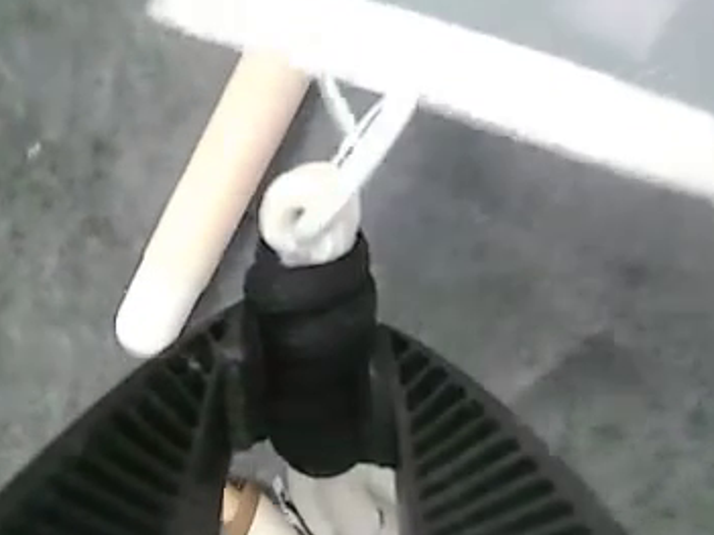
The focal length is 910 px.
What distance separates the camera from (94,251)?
16.6cm

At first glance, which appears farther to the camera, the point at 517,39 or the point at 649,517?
the point at 649,517

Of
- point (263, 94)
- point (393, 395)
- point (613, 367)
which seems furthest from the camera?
point (613, 367)

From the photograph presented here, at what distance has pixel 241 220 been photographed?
0.165 metres

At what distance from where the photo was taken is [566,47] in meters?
0.158

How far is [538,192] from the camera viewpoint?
0.167m

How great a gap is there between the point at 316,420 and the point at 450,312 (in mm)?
53

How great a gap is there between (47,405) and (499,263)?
8.8 centimetres

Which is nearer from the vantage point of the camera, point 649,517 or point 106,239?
point 106,239

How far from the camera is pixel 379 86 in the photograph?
15.8 cm

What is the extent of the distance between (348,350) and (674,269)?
8.0cm

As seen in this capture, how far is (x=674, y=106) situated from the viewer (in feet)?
0.534

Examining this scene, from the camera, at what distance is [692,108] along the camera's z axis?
163 mm

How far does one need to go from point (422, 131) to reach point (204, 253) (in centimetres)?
4.4

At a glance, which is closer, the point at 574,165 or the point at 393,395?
the point at 393,395

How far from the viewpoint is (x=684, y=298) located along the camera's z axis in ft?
0.579

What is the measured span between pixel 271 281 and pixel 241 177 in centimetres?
3.9

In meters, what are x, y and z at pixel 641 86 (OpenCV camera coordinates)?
(0.051, -0.032, 0.161)

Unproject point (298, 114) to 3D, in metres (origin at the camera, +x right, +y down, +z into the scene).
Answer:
(-0.010, -0.027, 0.160)

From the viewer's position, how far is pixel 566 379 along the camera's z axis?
0.593 ft

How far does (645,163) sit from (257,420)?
8.8cm

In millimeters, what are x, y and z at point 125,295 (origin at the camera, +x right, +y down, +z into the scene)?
(-41, 5, 164)

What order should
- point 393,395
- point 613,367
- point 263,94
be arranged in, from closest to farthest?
point 393,395, point 263,94, point 613,367
